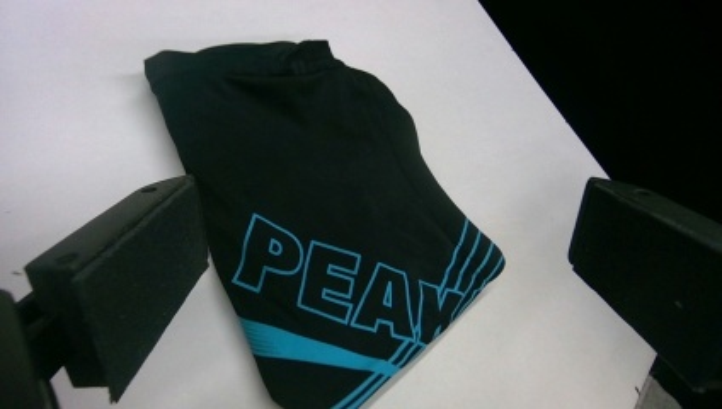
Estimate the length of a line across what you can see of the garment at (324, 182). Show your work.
Real span ≈ 22.1 cm
Endpoints: (266, 44), (403, 366)
Apparent span = √((403 - 266)² + (366 - 44)²) = 350 px
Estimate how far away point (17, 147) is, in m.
0.17
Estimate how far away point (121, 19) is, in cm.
23.5
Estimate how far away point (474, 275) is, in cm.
24.3
